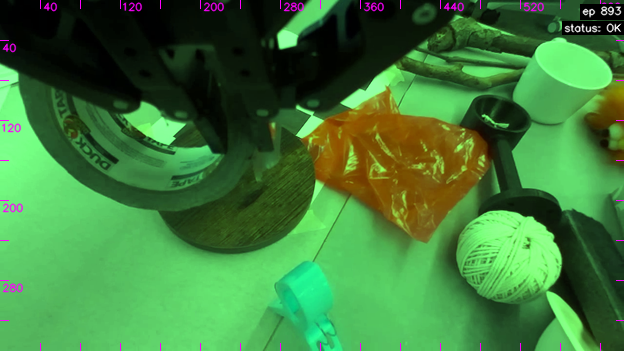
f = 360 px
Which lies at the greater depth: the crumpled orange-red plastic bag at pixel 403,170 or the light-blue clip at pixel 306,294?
Comparing the crumpled orange-red plastic bag at pixel 403,170 with the light-blue clip at pixel 306,294, the object at greater depth is the crumpled orange-red plastic bag.

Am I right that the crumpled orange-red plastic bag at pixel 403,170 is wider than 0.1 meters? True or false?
True.

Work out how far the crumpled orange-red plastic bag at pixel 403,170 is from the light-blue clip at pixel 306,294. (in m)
The straight-line distance between the crumpled orange-red plastic bag at pixel 403,170 and the light-blue clip at pixel 306,294 is 0.22 meters.

